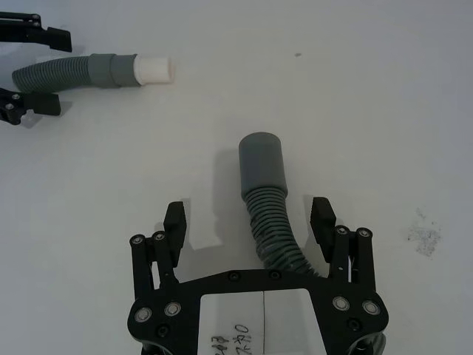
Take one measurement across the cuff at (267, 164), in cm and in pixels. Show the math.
Physical span: about 2.5 cm
Endpoints: (239, 166), (283, 163)
Apparent span = sqrt((283 - 239)^2 + (166 - 163)^2) = 44 px
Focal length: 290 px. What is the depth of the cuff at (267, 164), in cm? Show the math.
Depth = focal length * physical span / apparent span = 290 * 2.5 / 44 = 16.5 cm
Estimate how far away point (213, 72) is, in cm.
23.6
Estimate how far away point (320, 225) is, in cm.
16.0
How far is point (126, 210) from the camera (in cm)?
18.7
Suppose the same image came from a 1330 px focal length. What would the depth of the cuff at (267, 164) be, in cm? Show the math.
Depth = focal length * physical span / apparent span = 1330 * 2.5 / 44 = 75.6 cm
